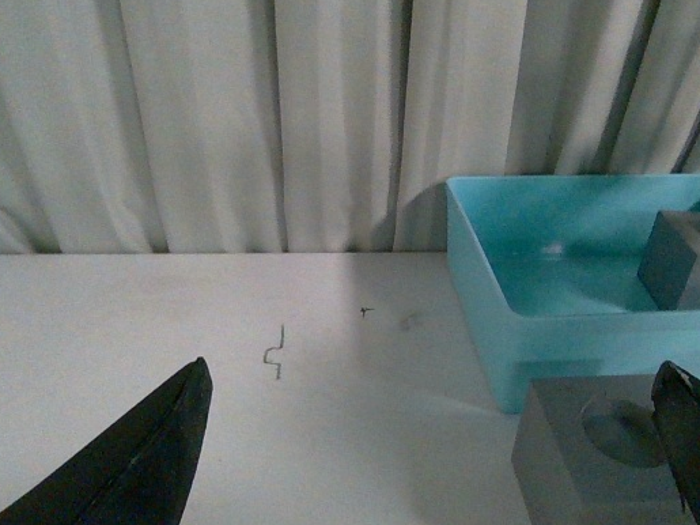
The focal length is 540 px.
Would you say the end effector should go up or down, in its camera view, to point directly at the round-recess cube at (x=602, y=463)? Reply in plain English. Down in the wrist-cam view.
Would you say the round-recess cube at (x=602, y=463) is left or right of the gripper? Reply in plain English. The answer is right.
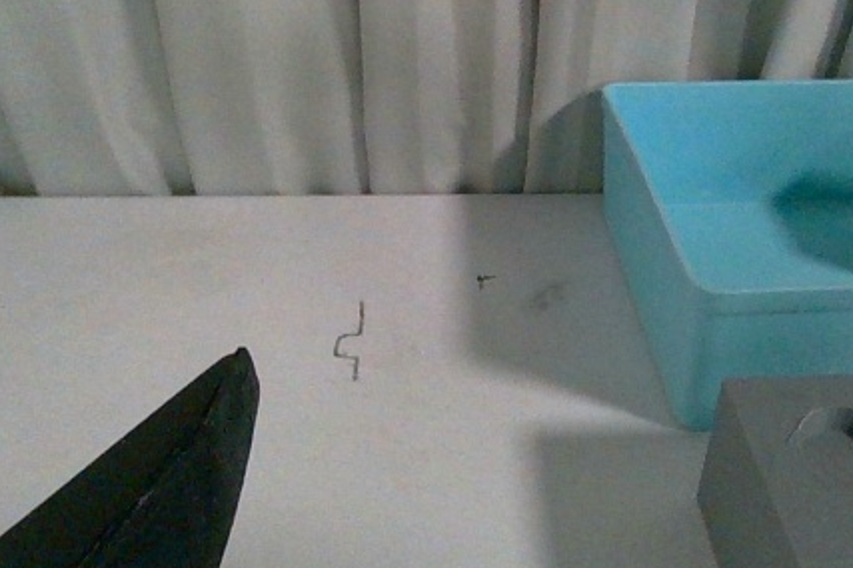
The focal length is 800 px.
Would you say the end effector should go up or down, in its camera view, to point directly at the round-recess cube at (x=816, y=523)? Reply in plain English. Down in the wrist-cam view.
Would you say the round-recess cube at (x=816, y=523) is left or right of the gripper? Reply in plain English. The answer is right.
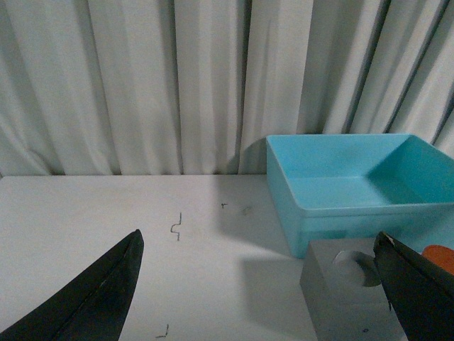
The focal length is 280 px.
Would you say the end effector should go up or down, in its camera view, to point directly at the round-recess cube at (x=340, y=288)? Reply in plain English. Down in the wrist-cam view.
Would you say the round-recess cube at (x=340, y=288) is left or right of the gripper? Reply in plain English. The answer is right.
